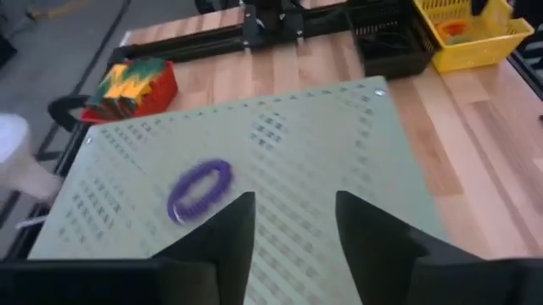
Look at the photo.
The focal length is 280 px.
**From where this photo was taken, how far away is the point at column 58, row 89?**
2.288m

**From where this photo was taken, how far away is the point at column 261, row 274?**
0.181m

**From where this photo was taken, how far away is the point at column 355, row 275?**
0.087m

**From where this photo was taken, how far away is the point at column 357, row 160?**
0.214m

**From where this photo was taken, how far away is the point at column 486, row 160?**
0.336m

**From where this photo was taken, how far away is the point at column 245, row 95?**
0.492m

